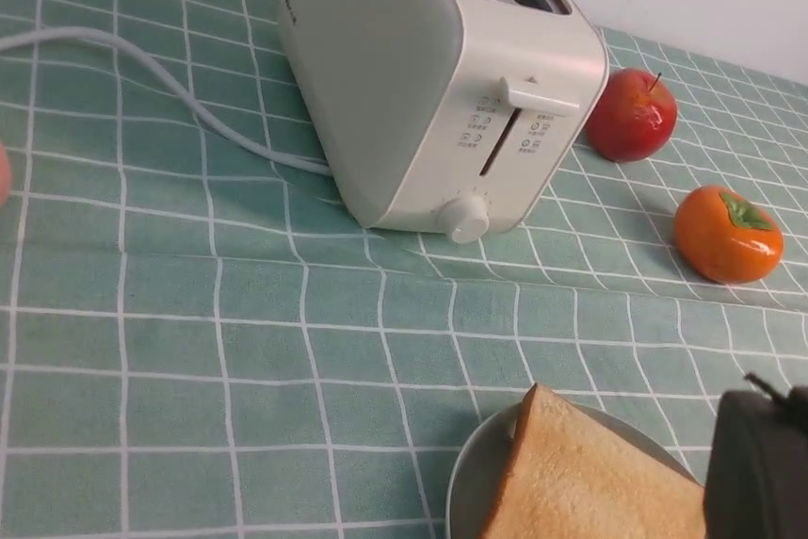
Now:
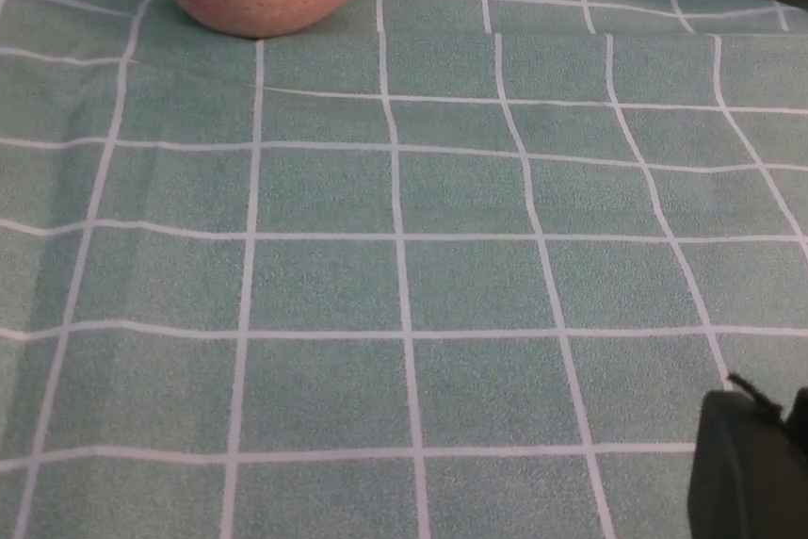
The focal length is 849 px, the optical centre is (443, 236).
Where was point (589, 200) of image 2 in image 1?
[173, 413]
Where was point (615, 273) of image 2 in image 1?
[179, 480]
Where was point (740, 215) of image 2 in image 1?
[290, 424]
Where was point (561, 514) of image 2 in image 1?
out of view
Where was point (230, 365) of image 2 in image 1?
out of view
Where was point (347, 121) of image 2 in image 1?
out of view
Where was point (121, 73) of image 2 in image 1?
out of view
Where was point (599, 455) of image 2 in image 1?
out of view
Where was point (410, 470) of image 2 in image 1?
out of view
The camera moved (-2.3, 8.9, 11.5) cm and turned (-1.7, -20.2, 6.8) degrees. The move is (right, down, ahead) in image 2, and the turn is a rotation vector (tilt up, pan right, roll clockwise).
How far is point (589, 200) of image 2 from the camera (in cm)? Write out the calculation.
Same point in image 1: (173, 413)
Lens distortion: small
Without the rotation = (173, 413) rotated by (1.7, 20.2, -6.8) degrees = (501, 392)
Disparity in y = 392 − 200 = 192 px
Pixels from centre = 392 − 236 = 156 px
Depth = (focal length × move down − pixels from centre × move ahead) / disparity = (849 × 8.9 − 156 × 11.5) / 192 = (7556.1 − 1794) / 192 = 5762.1 / 192 = 30.0 cm
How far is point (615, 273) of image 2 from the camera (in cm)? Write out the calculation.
Same point in image 1: (179, 480)
Lens distortion: small
Without the rotation = (179, 480) rotated by (1.7, 20.2, -6.8) degrees = (514, 455)
Disparity in y = 455 − 273 = 182 px
Pixels from centre = 455 − 236 = 219 px
Depth = (focal length × move down − pixels from centre × move ahead) / disparity = (849 × 8.9 − 219 × 11.5) / 182 = (7556.1 − 2518.5) / 182 = 5037.6 / 182 = 27.7 cm
